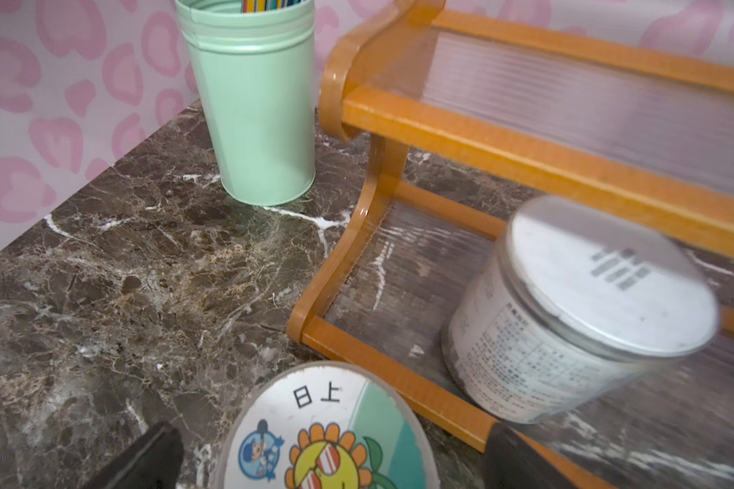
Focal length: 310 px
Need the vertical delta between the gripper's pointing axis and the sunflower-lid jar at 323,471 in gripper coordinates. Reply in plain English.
Approximately 30 mm down.

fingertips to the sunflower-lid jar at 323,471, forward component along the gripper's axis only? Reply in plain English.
8 mm from the fingertips.

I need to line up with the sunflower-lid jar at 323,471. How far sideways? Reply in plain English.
For the sunflower-lid jar at 323,471: 2 mm to the left.

